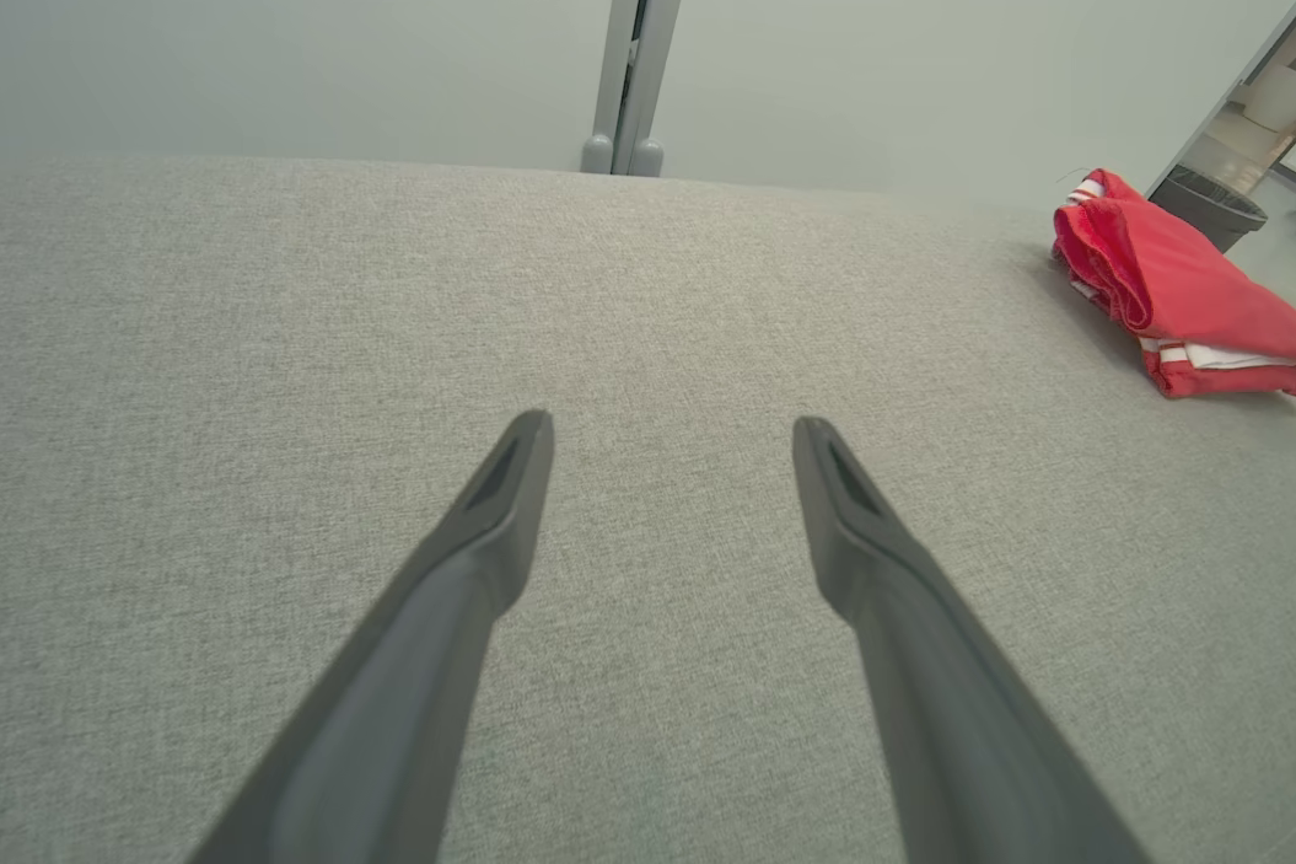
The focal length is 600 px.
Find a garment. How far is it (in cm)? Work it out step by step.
Pixel: (1189, 293)
Edges: (1055, 211), (1281, 393)
Apparent size = sqrt((1281 - 1055)**2 + (393 - 211)**2) = 290 px
Physical size ~ 20.0 cm
Depth = focal length * physical size / apparent size = 600 * 20.0 / 290 = 41.4 cm
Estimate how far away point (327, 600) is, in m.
0.18
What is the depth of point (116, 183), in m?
0.30
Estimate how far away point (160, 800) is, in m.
0.14
